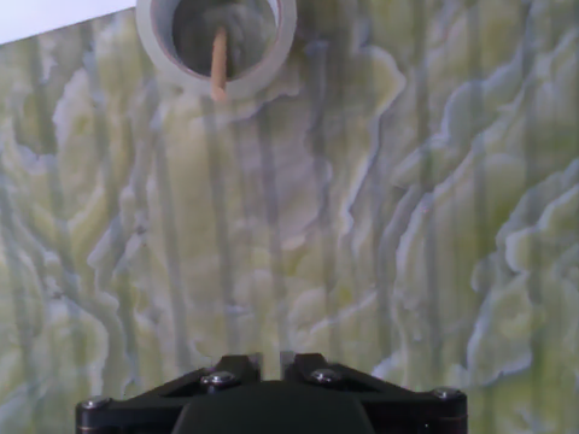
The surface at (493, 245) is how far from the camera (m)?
0.425 m
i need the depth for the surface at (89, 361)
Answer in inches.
16.9 in
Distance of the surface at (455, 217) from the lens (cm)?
42.1 cm
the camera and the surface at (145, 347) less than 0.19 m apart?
no
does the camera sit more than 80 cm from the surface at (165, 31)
no
